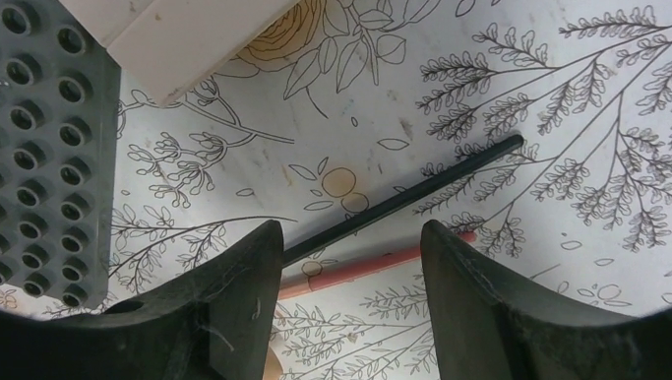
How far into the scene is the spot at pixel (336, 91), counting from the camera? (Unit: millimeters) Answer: Looking through the camera, the spot at pixel (336, 91) is about 134mm away.
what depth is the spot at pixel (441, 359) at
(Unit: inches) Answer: Measured from the camera, the spot at pixel (441, 359) is 4.5in away.
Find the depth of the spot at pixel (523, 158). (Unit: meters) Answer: Seen from the camera, the spot at pixel (523, 158) lies at a depth of 0.137m.
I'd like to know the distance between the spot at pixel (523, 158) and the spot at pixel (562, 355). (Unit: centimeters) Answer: Taking depth into account, the spot at pixel (523, 158) and the spot at pixel (562, 355) are 10.1cm apart.
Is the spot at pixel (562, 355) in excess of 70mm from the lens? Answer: no
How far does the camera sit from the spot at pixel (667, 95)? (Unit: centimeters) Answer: The z-distance from the camera to the spot at pixel (667, 95) is 12.1cm.
